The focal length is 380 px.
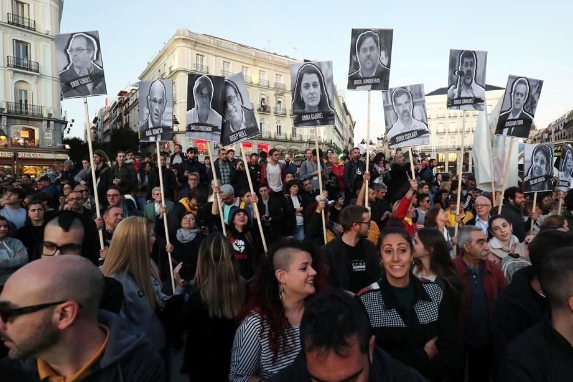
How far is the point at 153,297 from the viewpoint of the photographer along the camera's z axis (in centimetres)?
304

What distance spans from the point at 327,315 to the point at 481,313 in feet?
7.72

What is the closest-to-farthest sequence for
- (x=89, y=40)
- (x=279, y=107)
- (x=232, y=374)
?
(x=232, y=374) < (x=89, y=40) < (x=279, y=107)

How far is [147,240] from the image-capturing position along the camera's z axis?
10.2 ft

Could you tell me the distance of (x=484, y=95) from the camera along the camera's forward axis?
6635 millimetres

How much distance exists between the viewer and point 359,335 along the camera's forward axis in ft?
4.98

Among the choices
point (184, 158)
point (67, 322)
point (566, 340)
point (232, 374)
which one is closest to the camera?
point (67, 322)

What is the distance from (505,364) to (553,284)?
1.55ft

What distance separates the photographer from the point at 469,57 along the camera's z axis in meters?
6.84

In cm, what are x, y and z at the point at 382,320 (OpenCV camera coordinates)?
(62, 82, 246)

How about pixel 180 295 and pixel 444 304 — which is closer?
pixel 444 304

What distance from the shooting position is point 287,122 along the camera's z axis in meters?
59.1

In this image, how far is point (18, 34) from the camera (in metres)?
33.1

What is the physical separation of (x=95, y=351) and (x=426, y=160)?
1360 centimetres

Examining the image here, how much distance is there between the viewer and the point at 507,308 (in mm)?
2539

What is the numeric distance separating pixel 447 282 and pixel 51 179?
41.1 ft

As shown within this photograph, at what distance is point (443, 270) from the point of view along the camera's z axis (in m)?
3.31

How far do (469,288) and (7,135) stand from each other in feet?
129

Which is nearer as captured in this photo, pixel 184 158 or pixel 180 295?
pixel 180 295

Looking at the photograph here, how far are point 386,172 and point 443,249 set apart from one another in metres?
8.91

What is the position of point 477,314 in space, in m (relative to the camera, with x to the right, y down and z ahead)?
(1.62, 1.05, 3.27)

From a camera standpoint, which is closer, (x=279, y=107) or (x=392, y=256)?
(x=392, y=256)

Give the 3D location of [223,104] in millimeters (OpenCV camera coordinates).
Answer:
(-1055, -1443, 6372)
